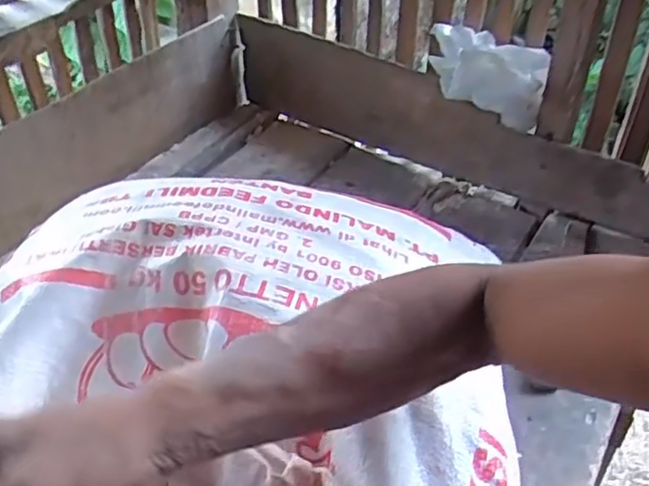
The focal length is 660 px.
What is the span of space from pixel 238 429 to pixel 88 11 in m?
0.83

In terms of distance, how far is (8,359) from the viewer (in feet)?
1.71

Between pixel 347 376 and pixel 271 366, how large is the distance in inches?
1.84

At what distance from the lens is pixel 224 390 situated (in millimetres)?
354

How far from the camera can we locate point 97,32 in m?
1.05

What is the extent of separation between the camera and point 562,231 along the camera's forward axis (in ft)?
3.03

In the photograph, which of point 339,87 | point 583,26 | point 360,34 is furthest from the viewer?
point 360,34

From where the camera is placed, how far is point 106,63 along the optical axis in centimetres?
111.3

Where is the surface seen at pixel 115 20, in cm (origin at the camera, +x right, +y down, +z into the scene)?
(-35.0, -37.3, 111.0)

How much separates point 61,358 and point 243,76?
792mm

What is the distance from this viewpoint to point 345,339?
38.8 cm

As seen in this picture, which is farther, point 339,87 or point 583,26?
point 339,87

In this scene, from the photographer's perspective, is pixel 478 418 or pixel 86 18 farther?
pixel 86 18

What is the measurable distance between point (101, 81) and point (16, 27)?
0.14 m

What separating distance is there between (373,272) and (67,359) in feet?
0.86

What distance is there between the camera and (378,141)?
41.92 inches

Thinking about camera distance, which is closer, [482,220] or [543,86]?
[543,86]

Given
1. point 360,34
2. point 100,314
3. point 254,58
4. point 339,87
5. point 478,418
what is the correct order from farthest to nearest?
point 360,34 > point 254,58 > point 339,87 > point 100,314 > point 478,418

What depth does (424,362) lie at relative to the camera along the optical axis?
0.41m

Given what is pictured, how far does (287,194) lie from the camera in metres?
0.65

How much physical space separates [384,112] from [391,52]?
1246mm

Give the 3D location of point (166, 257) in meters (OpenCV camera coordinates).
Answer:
(-0.136, 0.012, 0.569)

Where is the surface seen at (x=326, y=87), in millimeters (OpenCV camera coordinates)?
(4, -249, 1065)
